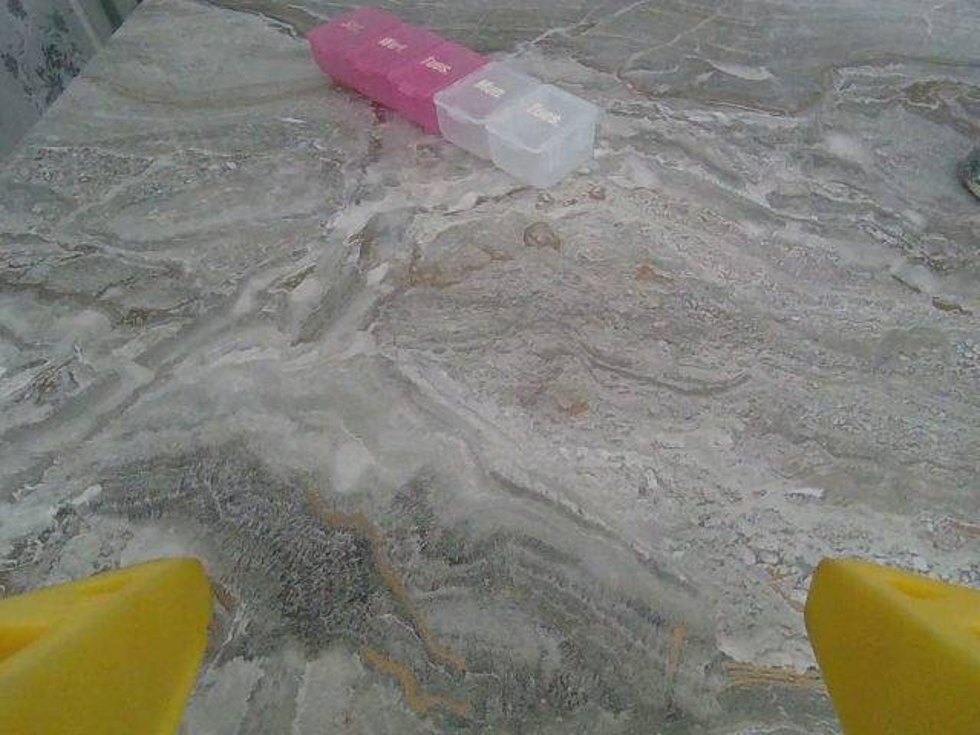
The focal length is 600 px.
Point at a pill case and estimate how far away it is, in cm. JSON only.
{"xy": [452, 92], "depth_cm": 24.2}
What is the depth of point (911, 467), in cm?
16.3
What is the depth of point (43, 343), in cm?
19.8
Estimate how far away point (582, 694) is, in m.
0.13
